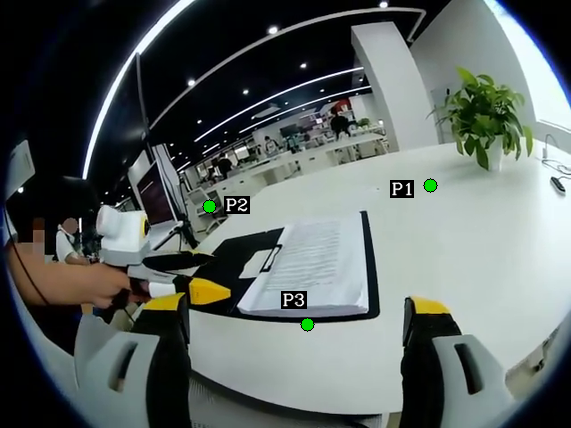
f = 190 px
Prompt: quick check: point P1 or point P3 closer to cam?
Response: Point P3

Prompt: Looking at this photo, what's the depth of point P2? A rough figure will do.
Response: Approx. 3.18m

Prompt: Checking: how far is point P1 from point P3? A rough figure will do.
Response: Approx. 0.53m

